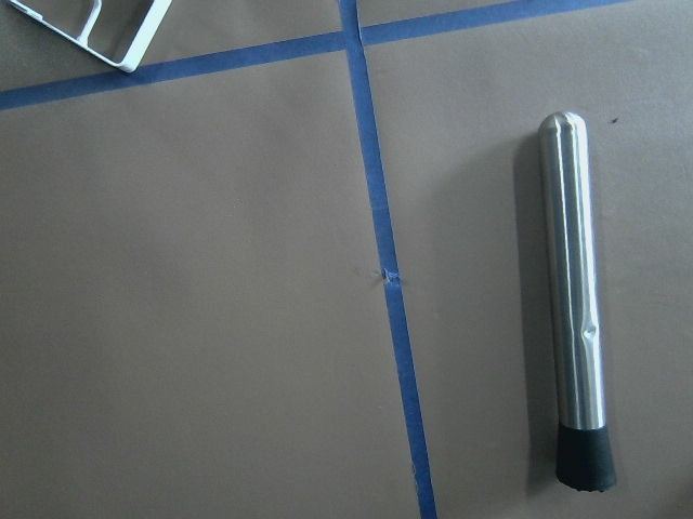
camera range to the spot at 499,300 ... 29.1 centimeters
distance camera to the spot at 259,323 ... 29.3 centimeters
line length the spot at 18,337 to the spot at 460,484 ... 27.6 centimeters
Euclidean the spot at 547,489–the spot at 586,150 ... 20.1 centimeters
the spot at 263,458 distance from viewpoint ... 30.2 centimeters
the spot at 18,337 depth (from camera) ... 29.3 centimeters
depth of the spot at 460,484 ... 30.5 centimeters
